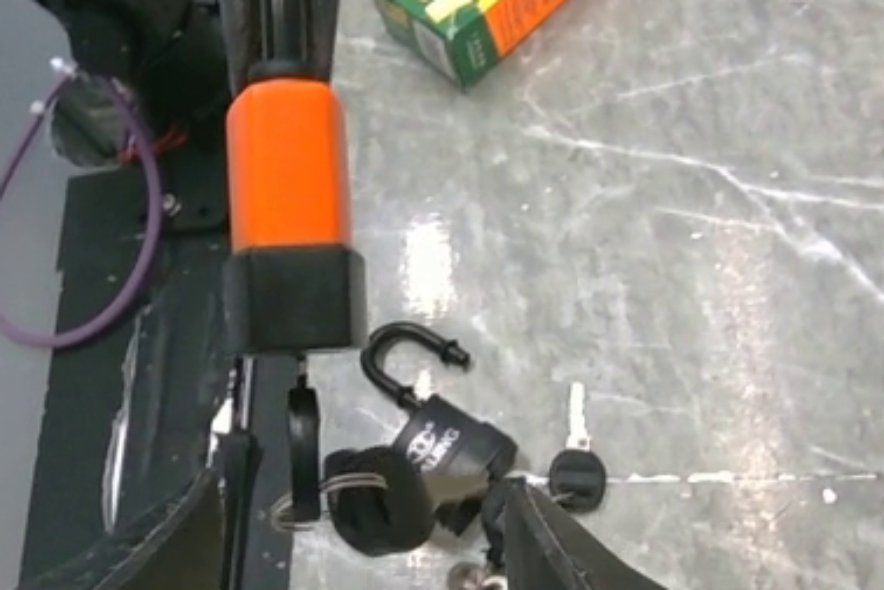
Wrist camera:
Approach-axis distance from fingertips to the black padlock seen at 445,441, please.
A: 10.4 cm B: 18.3 cm C: 5.9 cm
B
How far sideways must you move the gripper to be aligned with the black padlock seen at 445,441?
A: 3.0 cm left B: 3.0 cm right
B
